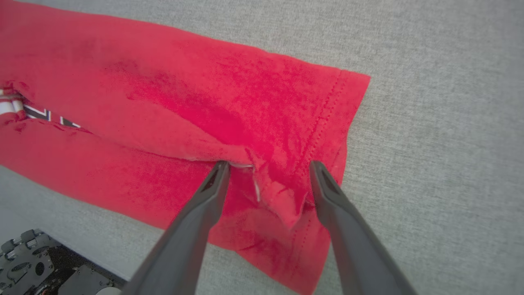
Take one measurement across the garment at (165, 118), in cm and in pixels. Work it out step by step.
Actual size ≈ 14.2 cm
Opposite edges: (140, 220), (187, 32)
Size in pixels = √((187 − 140)² + (220 − 32)²) = 194 px
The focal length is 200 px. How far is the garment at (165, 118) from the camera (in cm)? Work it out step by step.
Depth = focal length × actual size ÷ size in pixels = 200 × 14.2 ÷ 194 = 14.6 cm
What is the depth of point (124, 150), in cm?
14.9
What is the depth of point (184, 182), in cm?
13.6
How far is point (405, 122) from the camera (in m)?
0.120
